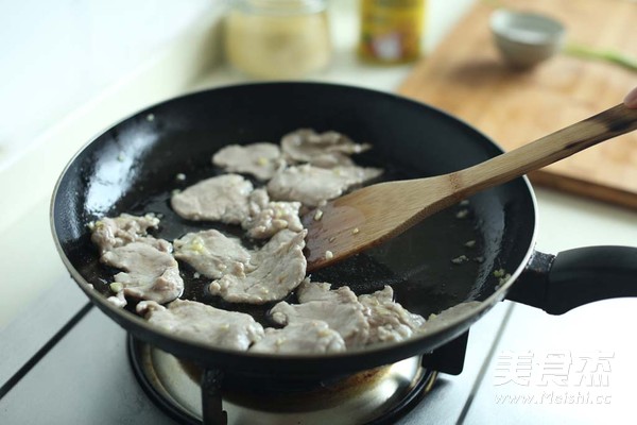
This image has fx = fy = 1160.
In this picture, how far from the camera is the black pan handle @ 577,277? 0.634 m
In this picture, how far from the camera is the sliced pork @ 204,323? 0.647 m
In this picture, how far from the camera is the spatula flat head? 0.713 m
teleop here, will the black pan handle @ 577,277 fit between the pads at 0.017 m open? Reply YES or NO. NO
